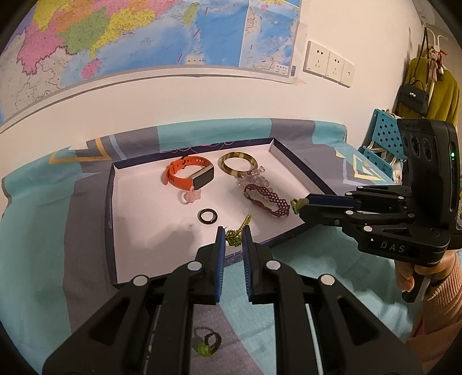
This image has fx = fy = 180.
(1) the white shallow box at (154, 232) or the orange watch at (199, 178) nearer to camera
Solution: the white shallow box
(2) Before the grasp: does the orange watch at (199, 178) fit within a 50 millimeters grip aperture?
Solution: no
